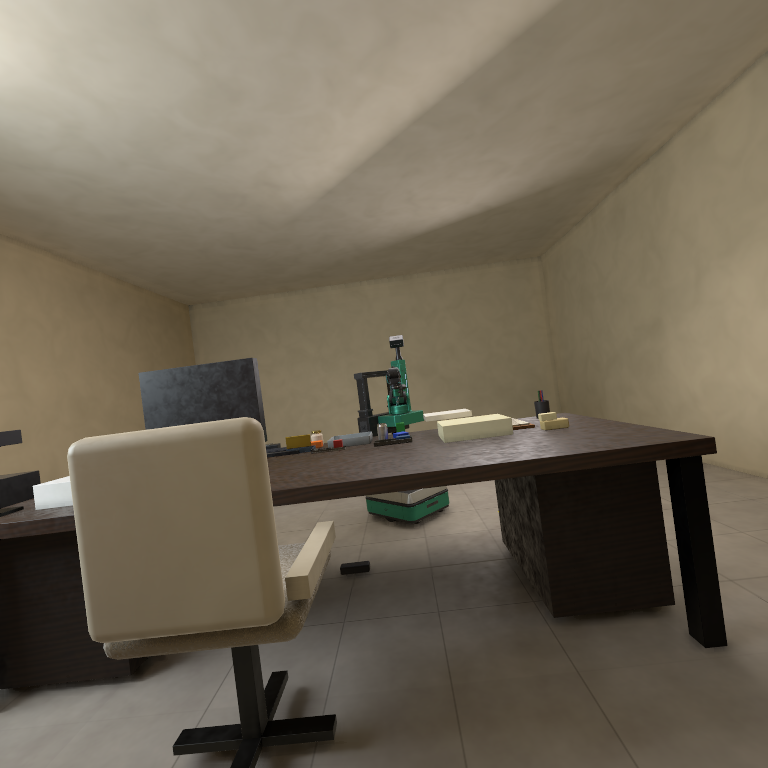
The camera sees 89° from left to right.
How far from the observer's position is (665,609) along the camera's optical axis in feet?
5.397

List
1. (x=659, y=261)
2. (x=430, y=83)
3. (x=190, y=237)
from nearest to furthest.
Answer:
(x=430, y=83) < (x=659, y=261) < (x=190, y=237)

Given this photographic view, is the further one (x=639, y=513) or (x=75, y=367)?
(x=75, y=367)

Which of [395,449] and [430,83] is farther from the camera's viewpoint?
[430,83]

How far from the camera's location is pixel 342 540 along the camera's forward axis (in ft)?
9.450

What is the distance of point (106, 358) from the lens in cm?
482.2

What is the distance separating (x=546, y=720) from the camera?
3.942 ft

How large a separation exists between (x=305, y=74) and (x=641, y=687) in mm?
3302

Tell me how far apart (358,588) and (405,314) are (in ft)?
17.259

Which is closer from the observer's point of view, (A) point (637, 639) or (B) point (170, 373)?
(A) point (637, 639)

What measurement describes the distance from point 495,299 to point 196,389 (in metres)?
5.874

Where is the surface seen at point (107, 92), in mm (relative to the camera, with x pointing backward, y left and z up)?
(-2260, 1612, 1699)

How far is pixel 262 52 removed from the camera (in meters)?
2.132

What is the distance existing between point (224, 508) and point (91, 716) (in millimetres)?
1333

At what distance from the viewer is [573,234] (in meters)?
5.516

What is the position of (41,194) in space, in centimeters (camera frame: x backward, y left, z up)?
(-315.0, 278.2, 153.9)

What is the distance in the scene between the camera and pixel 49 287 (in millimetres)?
4136

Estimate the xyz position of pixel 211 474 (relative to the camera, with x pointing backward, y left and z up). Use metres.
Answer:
(-0.904, 0.402, -0.211)

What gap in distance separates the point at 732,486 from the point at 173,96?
4702mm

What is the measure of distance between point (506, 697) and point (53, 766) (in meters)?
1.504

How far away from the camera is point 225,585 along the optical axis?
902 millimetres

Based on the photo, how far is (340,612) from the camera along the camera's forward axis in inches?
76.34

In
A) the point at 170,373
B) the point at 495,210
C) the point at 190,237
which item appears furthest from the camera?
the point at 495,210
